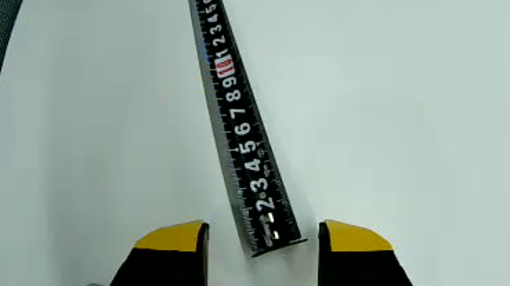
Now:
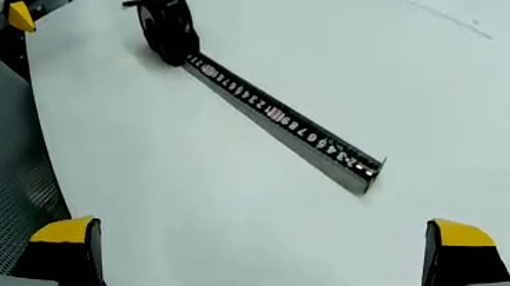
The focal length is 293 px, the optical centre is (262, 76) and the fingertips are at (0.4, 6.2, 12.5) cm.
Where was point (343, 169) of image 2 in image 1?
[245, 204]
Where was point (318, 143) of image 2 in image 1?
[244, 143]
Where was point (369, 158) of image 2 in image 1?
[289, 215]
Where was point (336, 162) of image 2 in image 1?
[244, 190]
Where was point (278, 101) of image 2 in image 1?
[239, 48]
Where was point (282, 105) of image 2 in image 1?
[238, 57]
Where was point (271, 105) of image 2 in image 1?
[228, 49]
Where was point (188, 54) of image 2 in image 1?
out of view
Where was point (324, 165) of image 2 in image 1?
[228, 179]
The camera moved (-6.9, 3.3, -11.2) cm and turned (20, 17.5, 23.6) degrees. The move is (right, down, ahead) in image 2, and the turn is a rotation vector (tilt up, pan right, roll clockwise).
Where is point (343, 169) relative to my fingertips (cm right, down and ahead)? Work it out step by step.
Match in image 1: (245, 204)
Lens distortion: small
Corrected for the turn = (245, 204) rotated by (-20, -17.5, -23.6) degrees = (233, 378)
Shift in y = 378 - 169 = 209 px
Pixels from centre = 378 - 76 = 302 px
Depth = (focal length * move down - pixels from centre * move ahead) / shift = (293 * 3.3 - 302 * (-11.2)) / 209 = (966.9 - (-3382.4)) / 209 = 4349.3 / 209 = 20.8 cm
Right of the camera ≈ 6.1 cm
Down from the camera ≈ 7.0 cm
Offset = (right, down, depth) - fingertips = (6.1, 7.0, 20.8) - (0.4, 6.2, 12.5) = (5.7, 0.8, 8.3) cm
Would closing now pinch that exact spot? no
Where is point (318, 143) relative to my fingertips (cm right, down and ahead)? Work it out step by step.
Match in image 1: (244, 143)
Lens distortion: small
Corrected for the turn = (244, 143) rotated by (-20, -17.5, -23.6) degrees = (201, 294)
Shift in y = 294 - 143 = 151 px
Pixels from centre = 294 - 76 = 218 px
Depth = (focal length * move down - pixels from centre * move ahead) / shift = (293 * 3.3 - 218 * (-11.2)) / 151 = (966.9 - (-2441.6)) / 151 = 3408.5 / 151 = 22.6 cm
Right of the camera ≈ 4.4 cm
Down from the camera ≈ 5.3 cm
Offset = (right, down, depth) - fingertips = (4.4, 5.3, 22.6) - (0.4, 6.2, 12.5) = (4.0, -0.9, 10.1) cm
Would closing now pinch that exact spot? no
